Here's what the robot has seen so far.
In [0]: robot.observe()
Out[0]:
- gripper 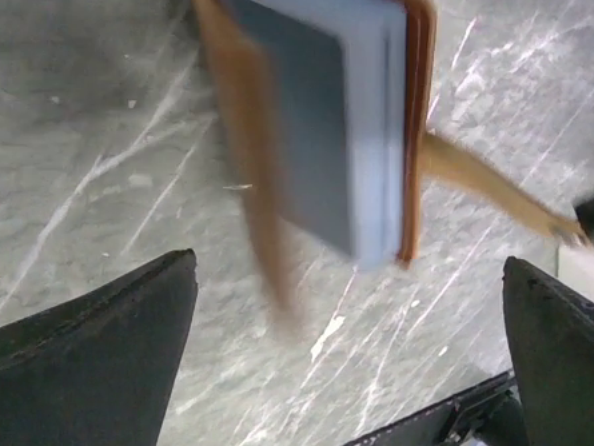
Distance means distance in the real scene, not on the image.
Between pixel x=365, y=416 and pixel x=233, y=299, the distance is 22.5 cm.
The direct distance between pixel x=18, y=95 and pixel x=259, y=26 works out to 6.9 cm.
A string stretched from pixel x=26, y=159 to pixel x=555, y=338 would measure 15.4 cm.
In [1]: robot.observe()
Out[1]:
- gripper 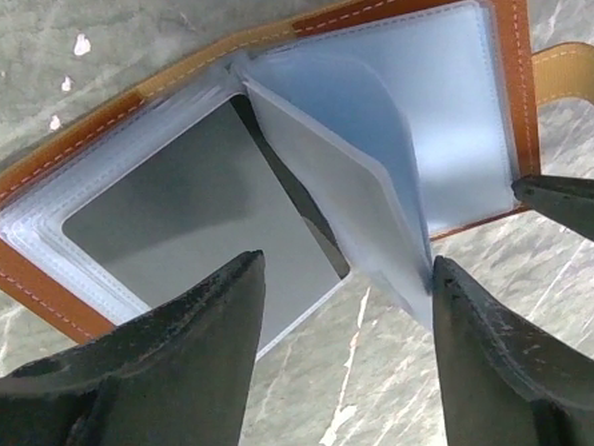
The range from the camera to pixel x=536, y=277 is 29.7 cm.
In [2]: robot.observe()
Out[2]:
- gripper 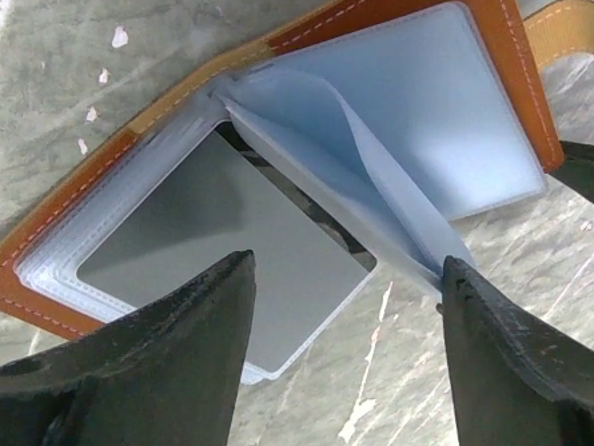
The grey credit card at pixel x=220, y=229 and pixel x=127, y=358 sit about 8.1 cm from each other.
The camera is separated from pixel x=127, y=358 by 8.4 cm.
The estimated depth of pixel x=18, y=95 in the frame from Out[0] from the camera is 16.8 cm.
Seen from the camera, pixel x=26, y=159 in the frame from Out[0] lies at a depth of 17.9 cm.
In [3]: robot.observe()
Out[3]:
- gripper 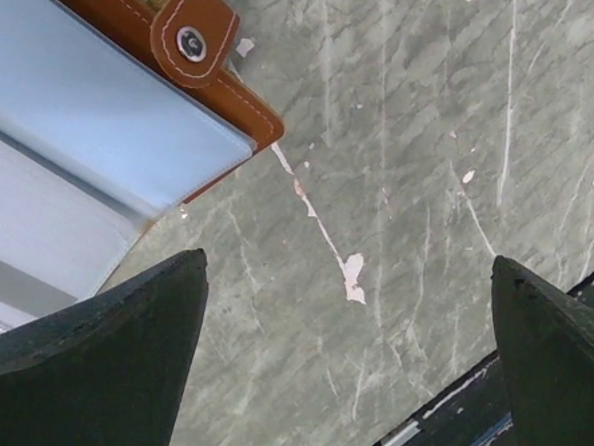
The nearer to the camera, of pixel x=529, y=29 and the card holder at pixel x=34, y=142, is the card holder at pixel x=34, y=142.
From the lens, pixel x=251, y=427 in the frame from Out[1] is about 26.3 cm away.
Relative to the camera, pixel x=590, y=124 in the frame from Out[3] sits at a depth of 32.5 cm.
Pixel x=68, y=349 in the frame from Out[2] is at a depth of 9.0 cm.
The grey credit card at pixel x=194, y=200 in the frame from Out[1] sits 16.2 cm from the camera.
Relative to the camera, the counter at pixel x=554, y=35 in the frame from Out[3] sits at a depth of 29.0 cm.
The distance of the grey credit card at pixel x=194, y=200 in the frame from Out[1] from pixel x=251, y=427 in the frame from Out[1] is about 14.0 cm.
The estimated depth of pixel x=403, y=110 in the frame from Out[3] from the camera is 27.5 cm.
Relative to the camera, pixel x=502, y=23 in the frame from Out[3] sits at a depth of 27.5 cm.
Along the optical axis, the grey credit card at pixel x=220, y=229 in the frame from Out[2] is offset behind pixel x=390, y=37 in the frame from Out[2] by 3.0 cm.
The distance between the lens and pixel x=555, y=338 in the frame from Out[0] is 10.1 cm.
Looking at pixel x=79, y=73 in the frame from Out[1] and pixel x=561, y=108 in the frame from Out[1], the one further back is pixel x=561, y=108 in the frame from Out[1].
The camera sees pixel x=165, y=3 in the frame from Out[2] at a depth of 13.7 cm.
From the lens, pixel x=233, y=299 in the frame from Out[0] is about 27.3 cm away.
